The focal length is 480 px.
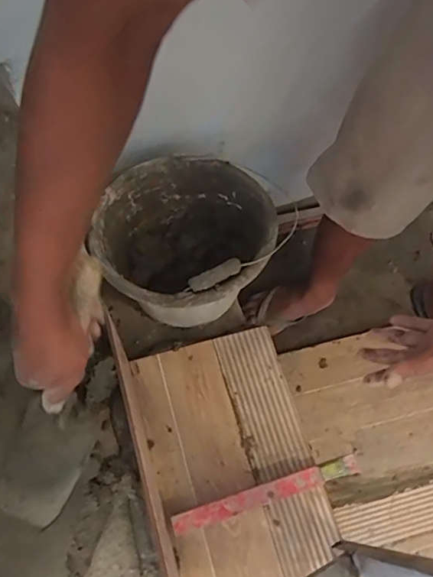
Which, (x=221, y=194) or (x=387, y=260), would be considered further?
(x=387, y=260)

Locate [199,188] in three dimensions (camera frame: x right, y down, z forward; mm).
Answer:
(-31, -177, 855)

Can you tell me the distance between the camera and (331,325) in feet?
3.92

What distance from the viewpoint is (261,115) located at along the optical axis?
36.50 inches

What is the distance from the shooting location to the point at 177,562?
698mm

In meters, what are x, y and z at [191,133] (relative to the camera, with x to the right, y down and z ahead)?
(-0.046, -0.283, 0.885)

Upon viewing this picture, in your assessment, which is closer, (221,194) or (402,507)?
(221,194)

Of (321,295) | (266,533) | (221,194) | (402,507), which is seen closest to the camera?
(266,533)

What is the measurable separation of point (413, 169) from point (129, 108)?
0.48 m

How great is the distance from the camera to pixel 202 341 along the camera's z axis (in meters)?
0.84

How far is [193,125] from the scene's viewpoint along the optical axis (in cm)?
87.5

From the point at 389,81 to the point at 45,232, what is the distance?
0.50 m

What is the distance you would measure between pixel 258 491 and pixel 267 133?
0.66 m

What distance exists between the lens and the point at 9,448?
519mm

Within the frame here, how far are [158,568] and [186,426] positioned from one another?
28.0 centimetres

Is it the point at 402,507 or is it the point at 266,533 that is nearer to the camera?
the point at 266,533

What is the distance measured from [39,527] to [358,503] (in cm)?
70.2

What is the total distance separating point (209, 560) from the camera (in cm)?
70.1

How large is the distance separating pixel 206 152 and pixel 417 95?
0.42 m

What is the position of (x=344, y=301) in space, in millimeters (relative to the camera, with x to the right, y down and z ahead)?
(320, 34, 1223)

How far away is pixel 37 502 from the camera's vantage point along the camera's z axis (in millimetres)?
501

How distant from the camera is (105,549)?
1.703 feet

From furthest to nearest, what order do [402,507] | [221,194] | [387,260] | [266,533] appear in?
[387,260] → [402,507] → [221,194] → [266,533]
